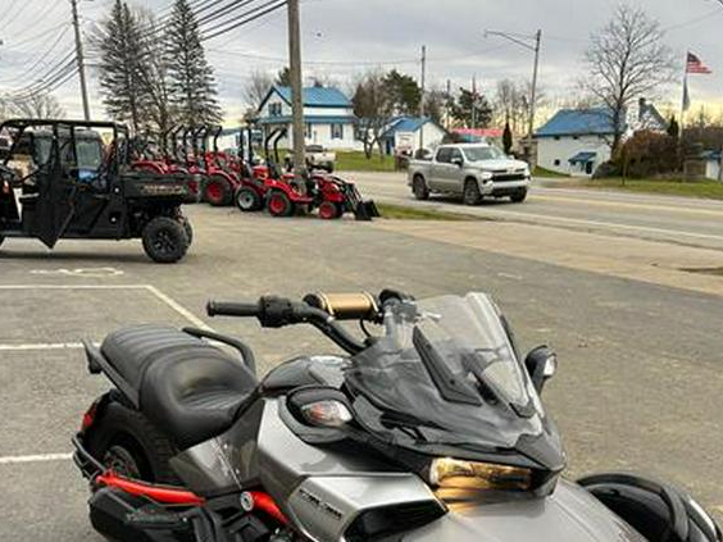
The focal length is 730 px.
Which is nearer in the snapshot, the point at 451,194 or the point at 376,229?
the point at 376,229

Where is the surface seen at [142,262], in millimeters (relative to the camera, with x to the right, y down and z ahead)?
(-3480, -143, 11810)

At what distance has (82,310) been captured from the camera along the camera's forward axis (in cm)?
810

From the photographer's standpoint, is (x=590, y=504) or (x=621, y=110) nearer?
(x=590, y=504)

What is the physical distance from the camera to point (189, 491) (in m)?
2.71

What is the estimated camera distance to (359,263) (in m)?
11.8

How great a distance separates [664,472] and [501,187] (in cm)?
2062

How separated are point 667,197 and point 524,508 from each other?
29434 mm

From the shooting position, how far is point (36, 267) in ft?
36.1

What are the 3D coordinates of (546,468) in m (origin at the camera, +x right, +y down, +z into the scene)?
(0.47, 0.50, 1.84)

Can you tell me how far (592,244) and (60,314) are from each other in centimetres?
1054

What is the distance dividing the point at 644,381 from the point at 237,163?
65.0 ft

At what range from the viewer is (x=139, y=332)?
359 cm

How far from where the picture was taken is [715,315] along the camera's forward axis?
8314 mm

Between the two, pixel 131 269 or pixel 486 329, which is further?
pixel 131 269

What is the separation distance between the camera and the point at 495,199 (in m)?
26.2

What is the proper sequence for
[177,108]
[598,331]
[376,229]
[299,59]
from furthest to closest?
[177,108]
[299,59]
[376,229]
[598,331]

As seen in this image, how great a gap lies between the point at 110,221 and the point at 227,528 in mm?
9926

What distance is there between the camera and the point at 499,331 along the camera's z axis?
7.01 ft

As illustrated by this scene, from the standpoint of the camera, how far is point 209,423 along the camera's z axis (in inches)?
106

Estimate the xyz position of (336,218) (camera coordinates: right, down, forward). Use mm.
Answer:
(-660, -1394, 19486)

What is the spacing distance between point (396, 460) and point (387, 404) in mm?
149

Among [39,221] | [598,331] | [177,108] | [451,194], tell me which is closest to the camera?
[598,331]
